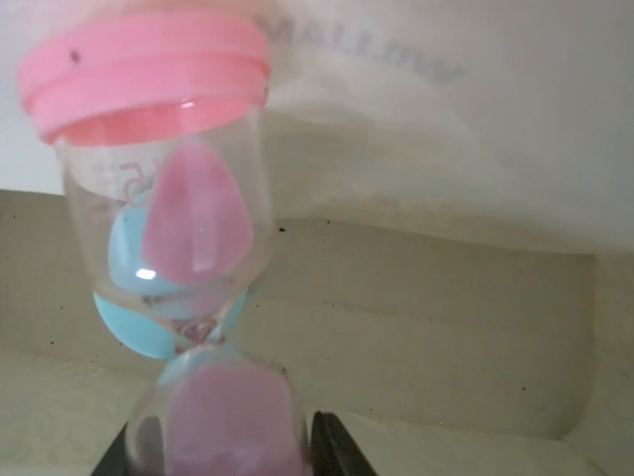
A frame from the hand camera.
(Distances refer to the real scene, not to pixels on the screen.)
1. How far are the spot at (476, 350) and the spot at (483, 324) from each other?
approx. 1.2 cm
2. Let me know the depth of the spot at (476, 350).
approx. 19.7 cm
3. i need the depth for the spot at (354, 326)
approx. 18.9 cm
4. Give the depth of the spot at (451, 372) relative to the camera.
approx. 19.5 cm
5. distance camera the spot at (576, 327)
approx. 20.1 cm
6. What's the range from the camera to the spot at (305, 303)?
approx. 18.6 cm
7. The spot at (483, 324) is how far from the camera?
approx. 19.8 cm
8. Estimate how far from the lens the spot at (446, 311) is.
approx. 19.6 cm
